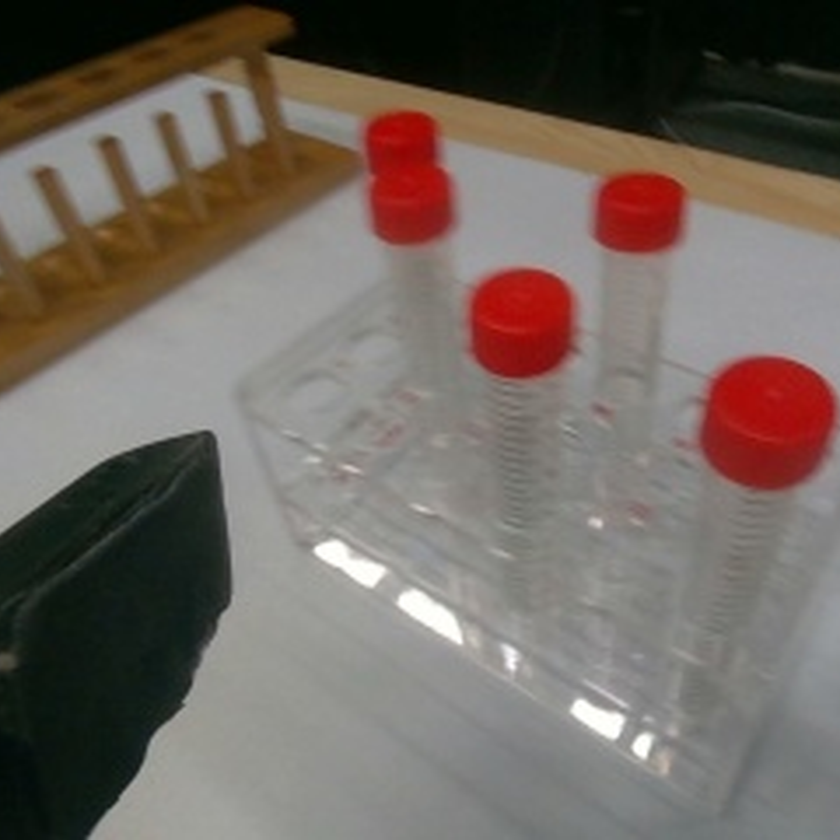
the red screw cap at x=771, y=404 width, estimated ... 2 centimetres
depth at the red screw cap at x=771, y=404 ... 12 centimetres
